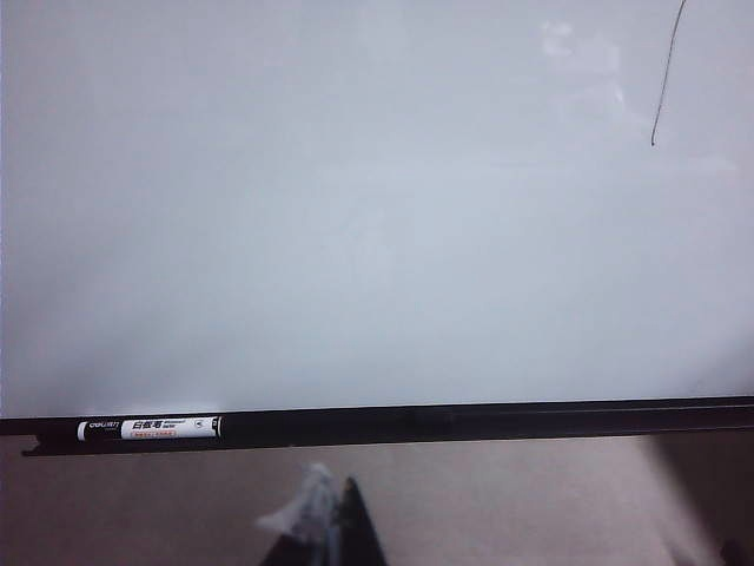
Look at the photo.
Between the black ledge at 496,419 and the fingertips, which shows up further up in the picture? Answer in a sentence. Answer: The black ledge at 496,419 is further up in the picture.
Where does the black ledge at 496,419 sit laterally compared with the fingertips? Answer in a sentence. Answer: The lateral move that lines the hand up with the black ledge at 496,419 is 101 mm right.
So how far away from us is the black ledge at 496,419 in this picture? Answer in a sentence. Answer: The distance from the camera to the black ledge at 496,419 is 460 mm.
